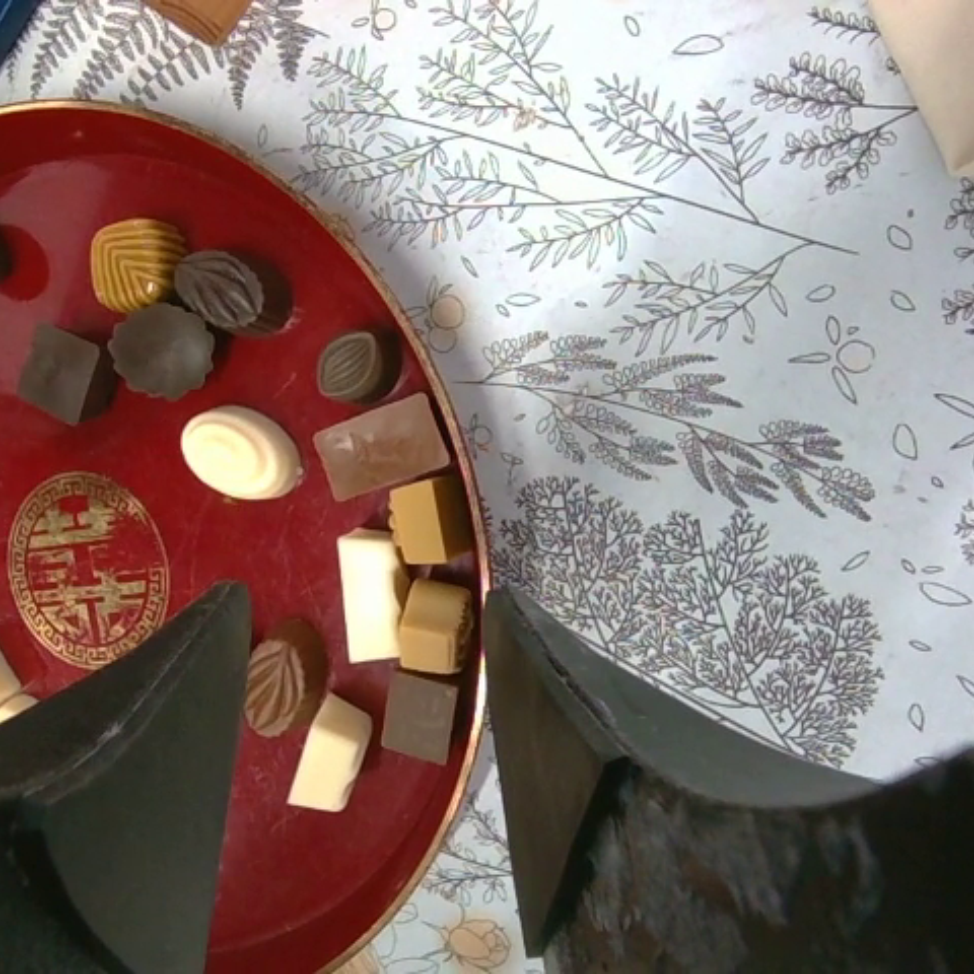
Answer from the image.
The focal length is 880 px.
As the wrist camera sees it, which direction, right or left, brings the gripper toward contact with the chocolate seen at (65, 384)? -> Left.
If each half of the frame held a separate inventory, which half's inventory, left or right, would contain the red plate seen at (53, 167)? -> Left.
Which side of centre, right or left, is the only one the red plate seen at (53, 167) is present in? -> Left.
